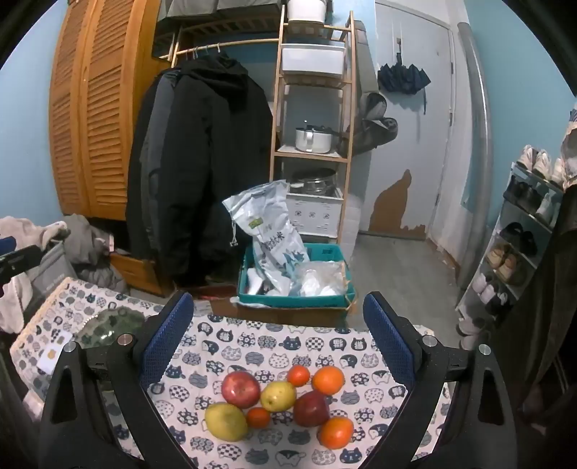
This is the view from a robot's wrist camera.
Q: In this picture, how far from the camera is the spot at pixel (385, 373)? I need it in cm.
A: 37.5
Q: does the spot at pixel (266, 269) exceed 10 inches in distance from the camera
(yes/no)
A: yes
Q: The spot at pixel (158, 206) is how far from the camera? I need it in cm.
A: 63.0
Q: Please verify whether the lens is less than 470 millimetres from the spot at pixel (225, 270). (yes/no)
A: no
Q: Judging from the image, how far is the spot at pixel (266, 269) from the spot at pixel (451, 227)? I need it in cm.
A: 157.6
